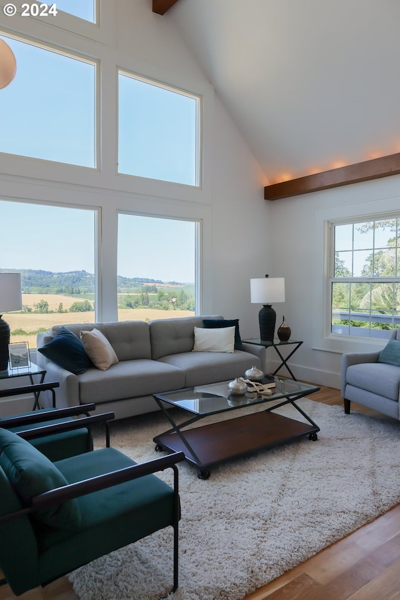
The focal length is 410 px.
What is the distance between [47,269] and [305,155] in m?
3.42

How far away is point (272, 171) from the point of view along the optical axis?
583 cm

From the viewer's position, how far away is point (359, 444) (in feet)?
10.9

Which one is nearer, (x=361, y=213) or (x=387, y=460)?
(x=387, y=460)

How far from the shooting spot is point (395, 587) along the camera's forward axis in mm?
1783

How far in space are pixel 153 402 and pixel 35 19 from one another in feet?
12.4

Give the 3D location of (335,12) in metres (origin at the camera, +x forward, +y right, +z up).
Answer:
(3.76, 1.23, 2.62)

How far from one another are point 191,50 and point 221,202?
186 centimetres

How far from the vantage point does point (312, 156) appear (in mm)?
5172

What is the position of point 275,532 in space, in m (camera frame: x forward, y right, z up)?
(2.16, 0.40, -1.22)

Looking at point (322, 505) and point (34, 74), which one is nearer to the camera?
point (322, 505)

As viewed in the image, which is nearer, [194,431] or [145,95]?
[194,431]

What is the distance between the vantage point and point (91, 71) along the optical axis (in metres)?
4.39

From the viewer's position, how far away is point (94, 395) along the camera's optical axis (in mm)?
3365

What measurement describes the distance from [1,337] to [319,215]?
157 inches

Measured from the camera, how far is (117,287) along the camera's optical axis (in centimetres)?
470

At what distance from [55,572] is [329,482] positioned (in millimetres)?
1846

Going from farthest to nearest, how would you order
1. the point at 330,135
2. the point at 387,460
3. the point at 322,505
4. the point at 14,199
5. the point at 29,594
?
the point at 330,135
the point at 14,199
the point at 387,460
the point at 322,505
the point at 29,594

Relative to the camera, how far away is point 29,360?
11.9ft

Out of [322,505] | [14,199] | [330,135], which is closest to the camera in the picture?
[322,505]

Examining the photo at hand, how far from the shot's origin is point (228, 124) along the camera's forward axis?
5547 mm

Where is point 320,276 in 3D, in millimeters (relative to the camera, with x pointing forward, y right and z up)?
(5371, 1565, 305)

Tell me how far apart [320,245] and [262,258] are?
36.8 inches
